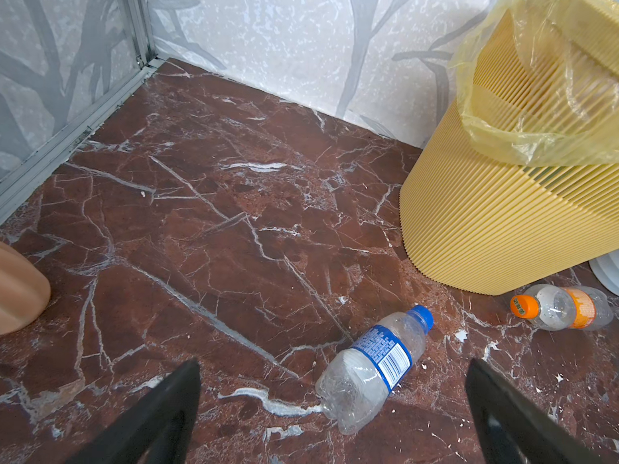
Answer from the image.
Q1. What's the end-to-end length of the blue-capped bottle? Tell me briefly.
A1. Based on the photo, the length of the blue-capped bottle is estimated at 152 millimetres.

